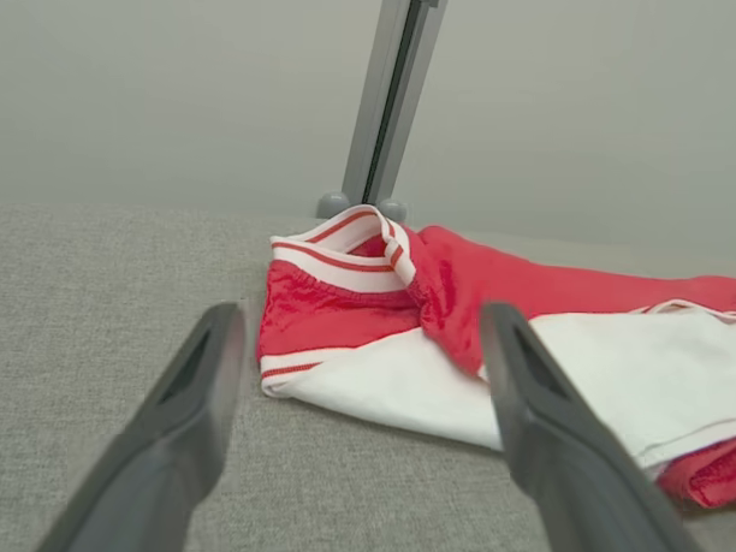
Which one is more in the foreground, the grey post located at (413,12) or the point at (156,534)? Format: JSON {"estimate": "point at (156,534)"}
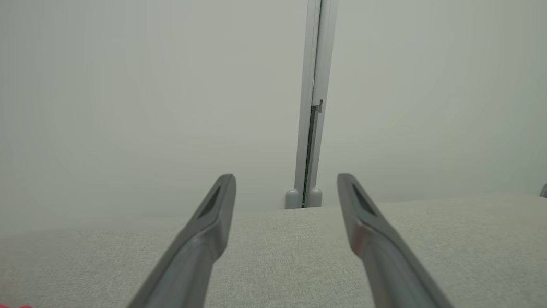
Which one is more in the foreground, the point at (243,283) or the point at (111,55)? Format: JSON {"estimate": "point at (243,283)"}
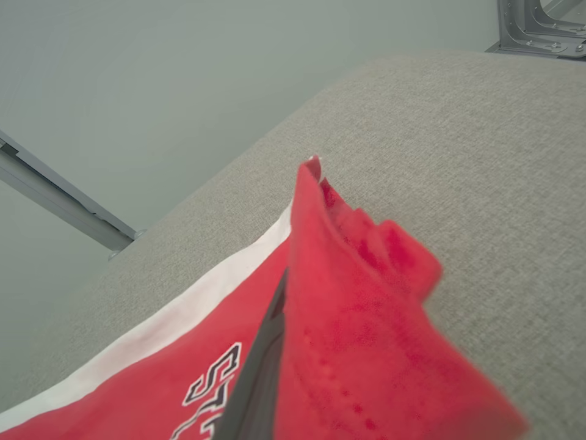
Which one is more in the foreground, the point at (46,376) or the point at (174,175)? Format: JSON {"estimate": "point at (46,376)"}
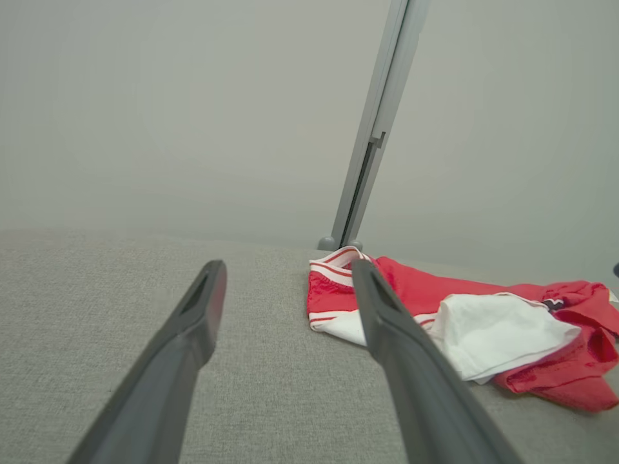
Which one is more in the foreground, the point at (114,22) or the garment located at (431,283)? Format: JSON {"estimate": "garment located at (431,283)"}
